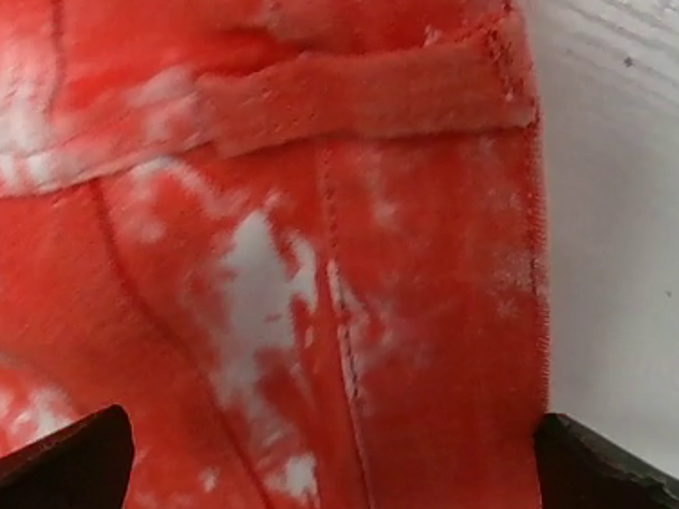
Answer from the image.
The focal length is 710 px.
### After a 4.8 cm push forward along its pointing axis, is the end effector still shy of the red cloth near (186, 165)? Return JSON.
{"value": false}

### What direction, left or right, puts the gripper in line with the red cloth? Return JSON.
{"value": "left"}

